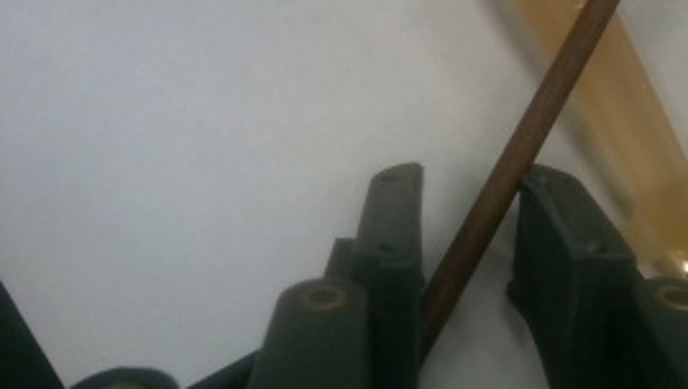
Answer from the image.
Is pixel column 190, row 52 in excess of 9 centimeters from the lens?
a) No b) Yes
b
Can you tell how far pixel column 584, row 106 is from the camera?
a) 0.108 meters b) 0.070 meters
a
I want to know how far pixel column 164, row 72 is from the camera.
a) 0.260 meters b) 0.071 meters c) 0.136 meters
c
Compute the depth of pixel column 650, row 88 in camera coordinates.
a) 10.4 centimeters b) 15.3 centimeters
a
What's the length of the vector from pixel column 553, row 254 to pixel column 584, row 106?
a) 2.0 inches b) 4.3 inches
a
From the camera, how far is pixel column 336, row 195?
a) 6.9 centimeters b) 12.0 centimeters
b
